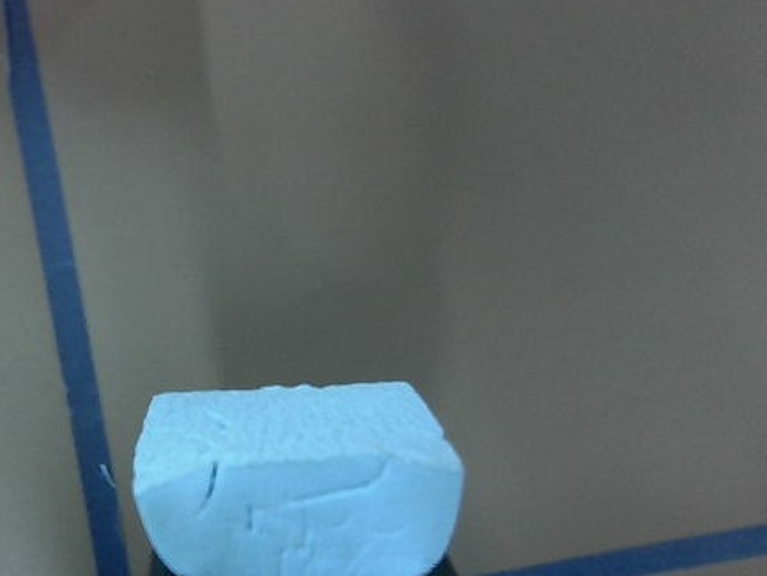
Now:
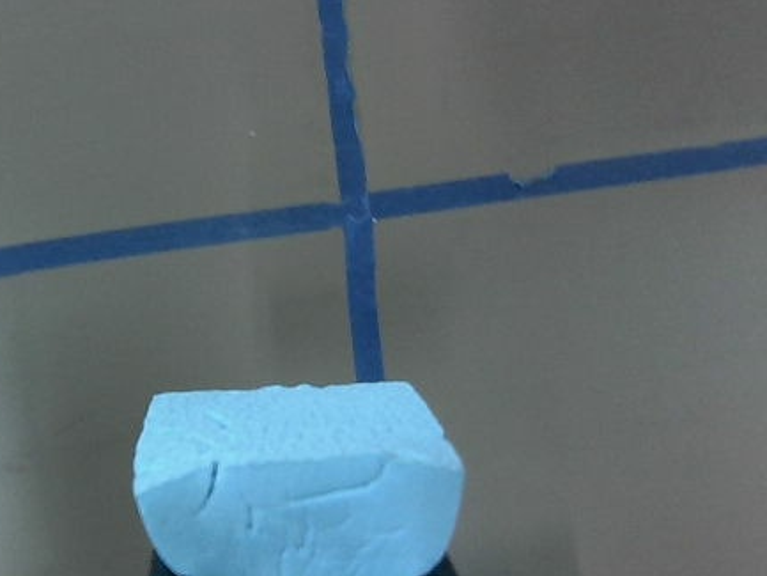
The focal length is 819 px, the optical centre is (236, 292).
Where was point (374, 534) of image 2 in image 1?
moved
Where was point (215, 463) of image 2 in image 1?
moved
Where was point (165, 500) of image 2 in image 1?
moved
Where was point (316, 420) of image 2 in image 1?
moved
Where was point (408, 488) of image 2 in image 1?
moved
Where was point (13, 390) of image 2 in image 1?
out of view
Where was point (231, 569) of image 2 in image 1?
moved
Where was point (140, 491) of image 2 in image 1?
moved
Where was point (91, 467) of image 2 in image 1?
out of view
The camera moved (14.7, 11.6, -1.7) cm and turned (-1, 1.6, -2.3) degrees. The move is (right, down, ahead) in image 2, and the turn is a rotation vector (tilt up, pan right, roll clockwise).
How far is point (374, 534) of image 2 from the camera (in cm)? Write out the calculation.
Match in image 1: it moved, so can't triangulate
Depth ≈ 13.8 cm
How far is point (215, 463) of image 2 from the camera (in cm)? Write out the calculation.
Match in image 1: it moved, so can't triangulate
Depth ≈ 13.8 cm
